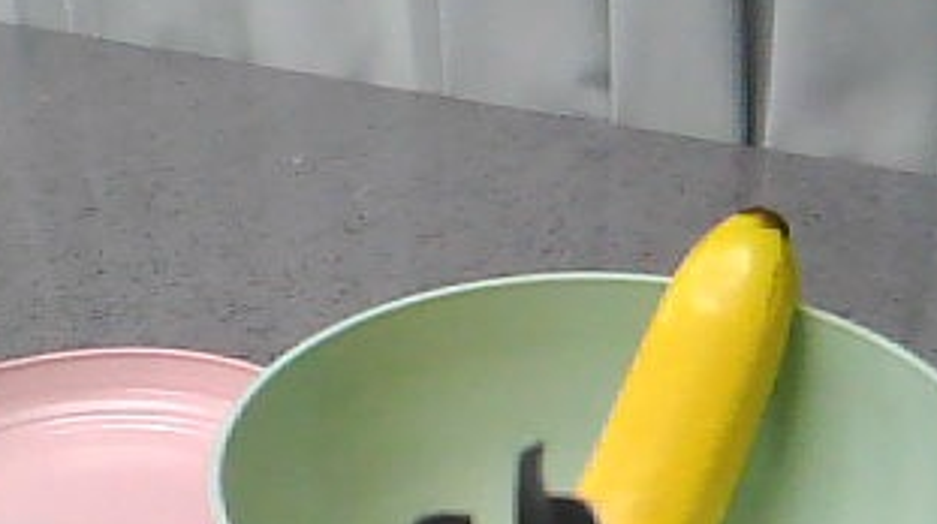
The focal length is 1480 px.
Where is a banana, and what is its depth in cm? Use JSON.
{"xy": [673, 453], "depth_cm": 41.0}
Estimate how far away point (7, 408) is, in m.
0.558
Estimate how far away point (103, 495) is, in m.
0.520
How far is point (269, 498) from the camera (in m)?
0.396
